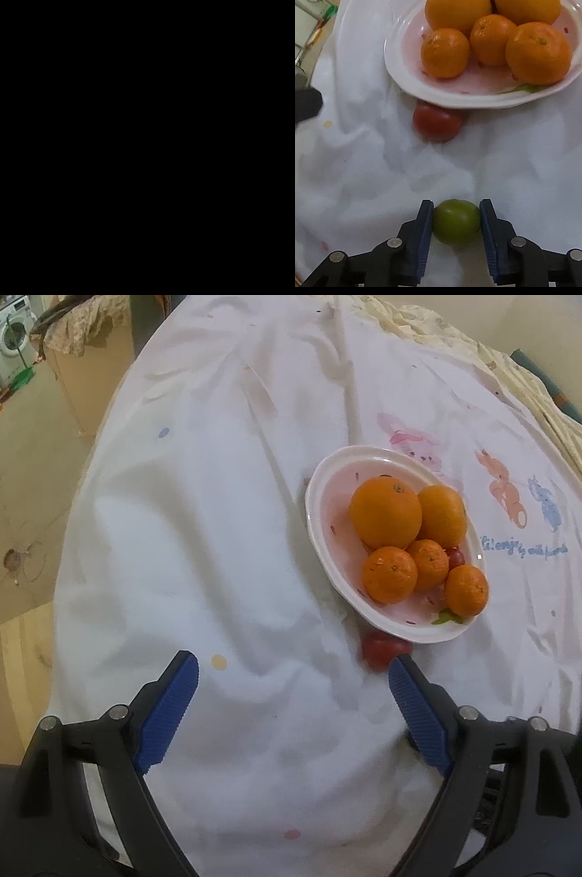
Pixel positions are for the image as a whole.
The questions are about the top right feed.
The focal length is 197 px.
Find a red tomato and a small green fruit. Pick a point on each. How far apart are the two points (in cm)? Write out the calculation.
Red tomato: at (437, 122), depth ≈ 13.9 cm
Small green fruit: at (456, 221), depth ≈ 11.0 cm
Difference across the image ≈ 6.3 cm
Depth difference = 13.9 − 11.0 = 2.9 cm
Total distance = √(difference across the image² + depth difference²) = √(6.3² + 2.9²) = 6.9 cm
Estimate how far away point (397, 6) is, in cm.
19.7
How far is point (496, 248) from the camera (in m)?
0.07
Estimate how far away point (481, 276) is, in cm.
11.3
